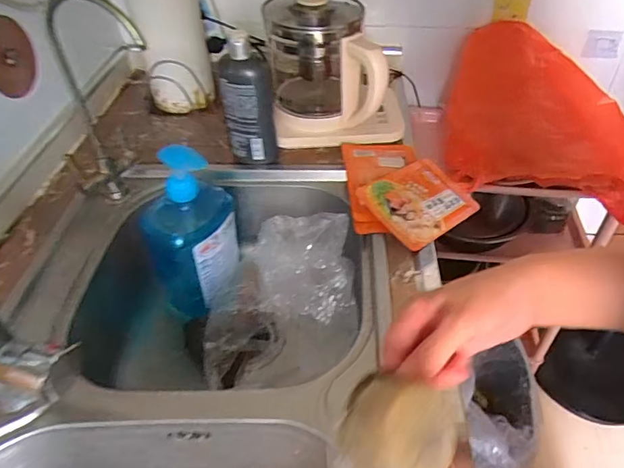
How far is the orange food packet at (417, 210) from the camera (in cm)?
67.4
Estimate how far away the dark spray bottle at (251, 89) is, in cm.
67.2
